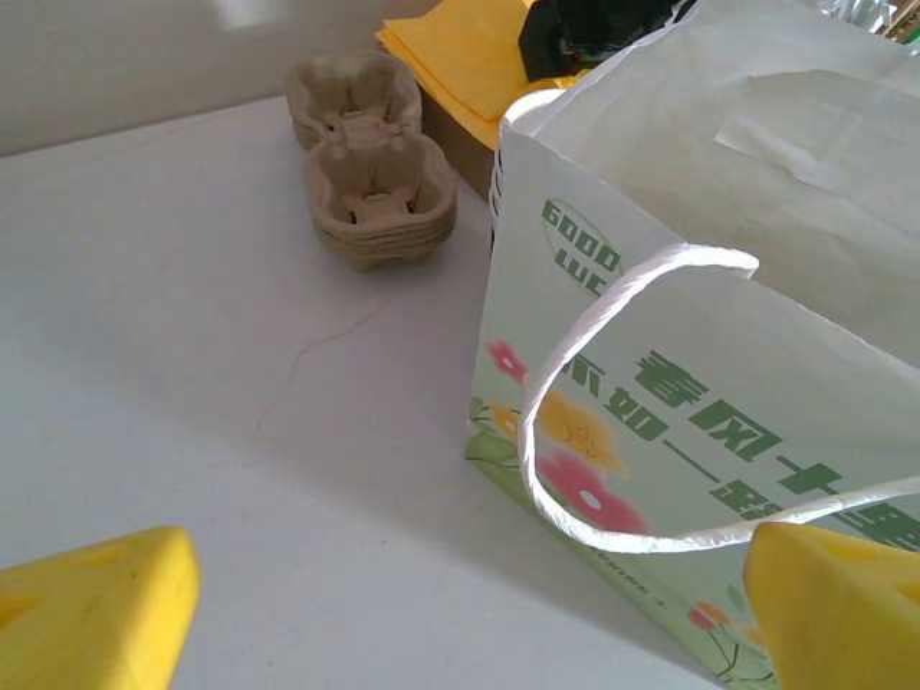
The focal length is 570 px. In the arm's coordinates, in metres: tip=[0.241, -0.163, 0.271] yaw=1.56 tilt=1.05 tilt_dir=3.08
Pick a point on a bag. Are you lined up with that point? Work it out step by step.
Bag: at (690, 331)
Going straight down, the gripper lands at: (429, 673)
Gap right in the image ~ 0.061 m
Gap up in the image ~ 0.063 m
Image right, in the arm's axes = (cos(yaw), sin(yaw)) = (cos(1.56), sin(1.56)) = (0.011, 1.000)
Image up, in the arm's axes = (-sin(yaw), cos(yaw)) = (-1.000, 0.011)
Move = gap right * image right + gap up * image up = 0.061 * (0.011, 1.000) + 0.063 * (-1.000, 0.011) = (-0.062, 0.062) m
Goal = tip + move = (0.241, -0.163) + (-0.062, 0.062) = (0.179, -0.101) m
Length of the move = sqrt((-0.062)**2 + 0.062**2) = 0.088 m
Lined up (within 0.02 m)? 0.088 >= 0.02, so no
